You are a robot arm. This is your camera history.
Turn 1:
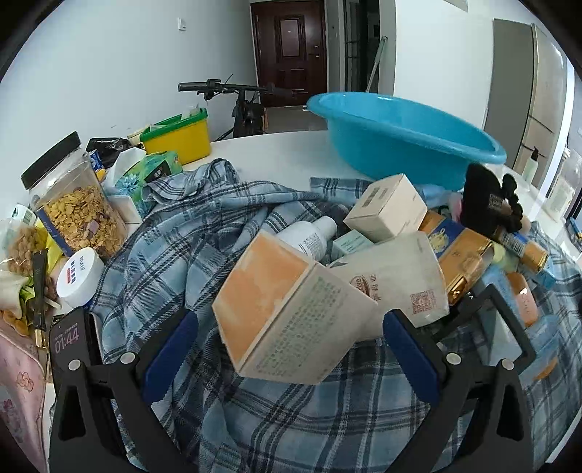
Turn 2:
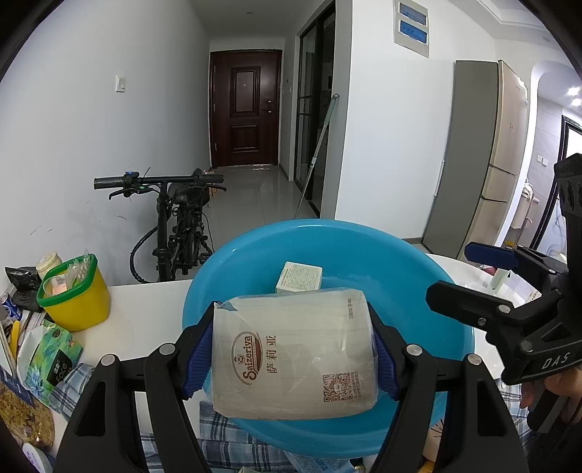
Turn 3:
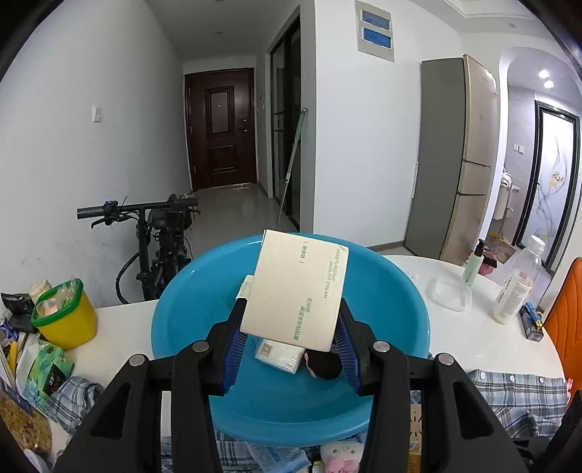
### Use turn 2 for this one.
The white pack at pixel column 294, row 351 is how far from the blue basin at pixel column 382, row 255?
12.2 inches

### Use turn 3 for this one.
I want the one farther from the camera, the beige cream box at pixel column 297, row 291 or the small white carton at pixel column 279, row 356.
the small white carton

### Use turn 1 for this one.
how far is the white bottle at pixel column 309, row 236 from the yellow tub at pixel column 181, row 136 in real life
13.0 inches

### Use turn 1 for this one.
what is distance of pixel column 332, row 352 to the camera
4.1 inches

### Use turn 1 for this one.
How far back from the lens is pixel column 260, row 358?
3.4 inches

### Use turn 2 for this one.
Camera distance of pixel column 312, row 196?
101.8 inches

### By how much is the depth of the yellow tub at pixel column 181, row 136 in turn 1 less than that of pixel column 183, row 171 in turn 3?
107.2 inches

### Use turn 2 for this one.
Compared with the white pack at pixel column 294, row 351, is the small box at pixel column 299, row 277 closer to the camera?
no

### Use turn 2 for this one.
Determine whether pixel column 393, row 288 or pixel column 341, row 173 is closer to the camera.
pixel column 393, row 288

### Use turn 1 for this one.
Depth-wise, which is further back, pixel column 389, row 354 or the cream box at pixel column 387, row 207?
the cream box at pixel column 387, row 207

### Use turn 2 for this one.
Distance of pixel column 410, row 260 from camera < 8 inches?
no

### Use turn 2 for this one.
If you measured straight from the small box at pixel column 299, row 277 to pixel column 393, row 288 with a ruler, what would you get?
6.4 inches

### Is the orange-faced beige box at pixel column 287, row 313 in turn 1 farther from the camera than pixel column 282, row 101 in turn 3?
no

